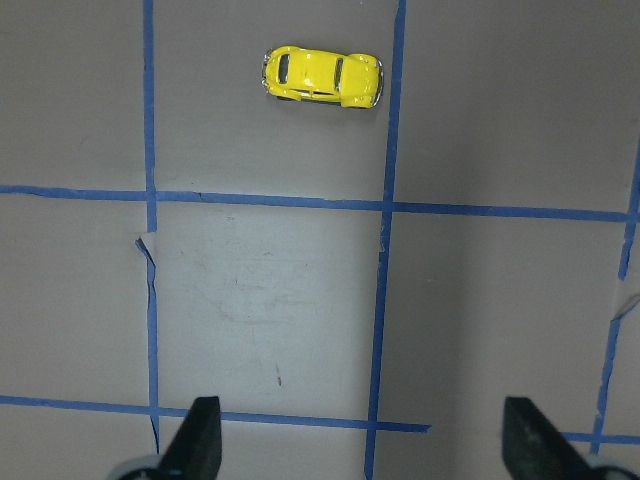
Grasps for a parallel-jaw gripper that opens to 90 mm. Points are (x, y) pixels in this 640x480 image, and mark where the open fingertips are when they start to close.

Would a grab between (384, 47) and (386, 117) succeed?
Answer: No

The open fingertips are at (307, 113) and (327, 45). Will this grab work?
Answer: Yes

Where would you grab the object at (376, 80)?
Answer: [[319, 113], [326, 42]]

